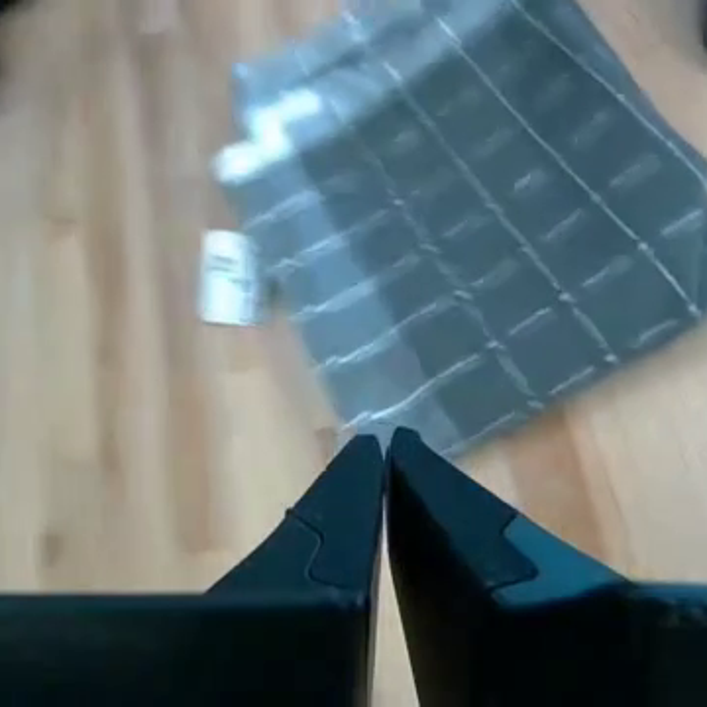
max dimension of the small white tag seen at x=228, y=264:
5.6 cm.
the small white tag seen at x=228, y=264 camera depth:
36.6 cm.
